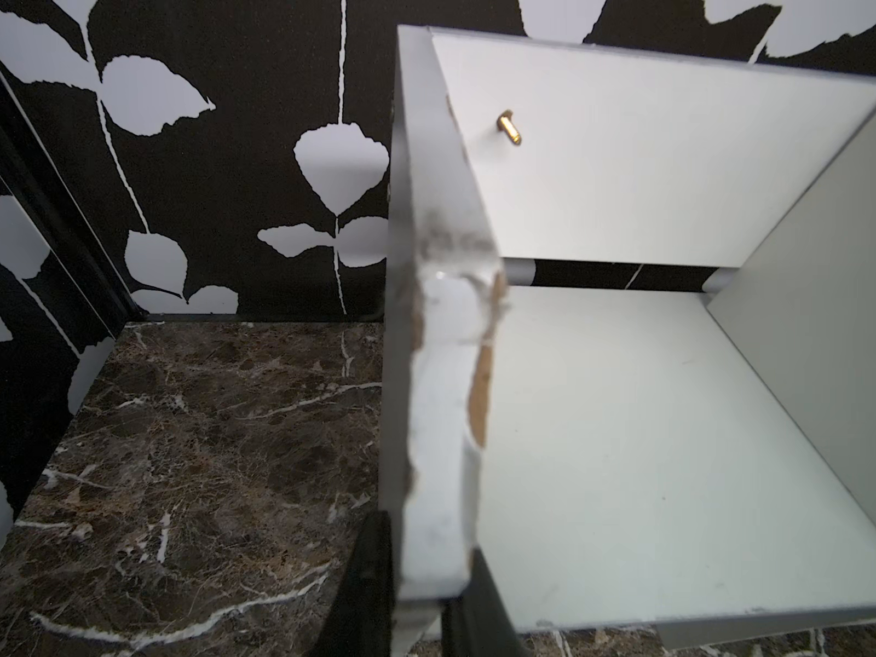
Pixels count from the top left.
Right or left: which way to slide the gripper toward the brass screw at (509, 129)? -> Pretty sure it's right.
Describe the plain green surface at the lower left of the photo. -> The surface at the lower left isn't plain green; it's dark brown with pale, marble-like veins.
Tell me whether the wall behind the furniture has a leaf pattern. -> Yes, it does.
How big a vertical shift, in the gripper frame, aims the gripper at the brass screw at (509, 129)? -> You need 0.085 m up.
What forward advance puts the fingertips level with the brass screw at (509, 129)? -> 0.090 m more.
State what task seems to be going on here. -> The gripper seems to be holding or moving a chipped white panel next to an open white box-like unit, perhaps to handle or assemble it.
